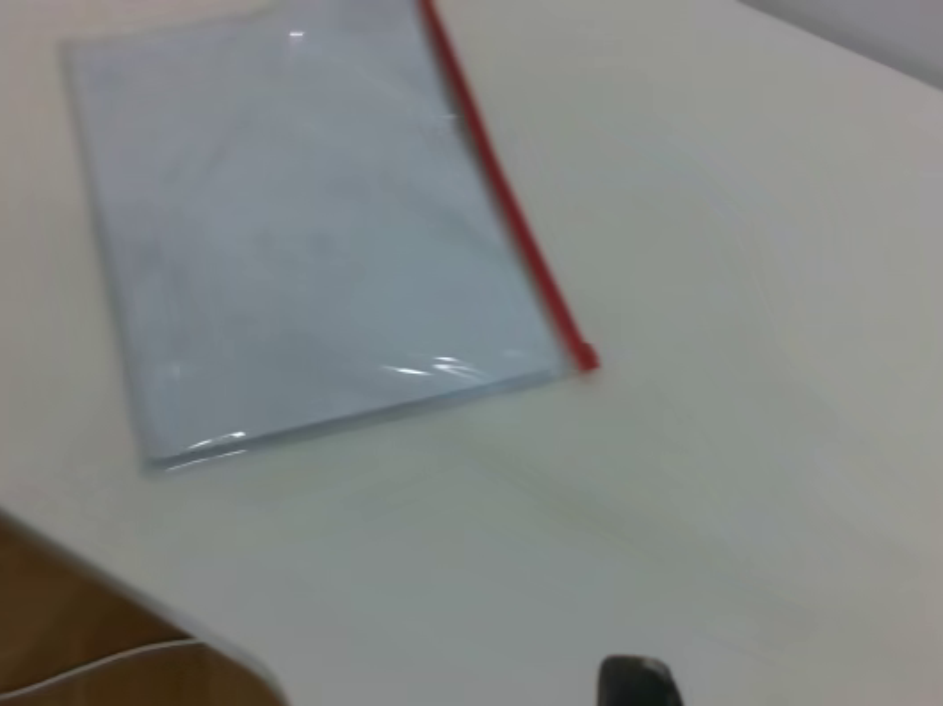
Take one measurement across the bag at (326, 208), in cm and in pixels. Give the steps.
Real size: about 23.1 cm
Edge pixels: (103, 259), (497, 170)
Size in pixels = sqrt((497 - 103)^2 + (259 - 170)^2) = 404 px
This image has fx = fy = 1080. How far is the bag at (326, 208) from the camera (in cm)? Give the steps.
Distance from the camera = focal length * real size / size in pixels = 1080 * 23.1 / 404 = 61.8 cm
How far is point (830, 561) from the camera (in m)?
0.532
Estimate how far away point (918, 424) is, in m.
0.580
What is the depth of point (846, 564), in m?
0.532
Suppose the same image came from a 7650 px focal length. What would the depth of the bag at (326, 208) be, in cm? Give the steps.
Distance from the camera = focal length * real size / size in pixels = 7650 * 23.1 / 404 = 437.4 cm
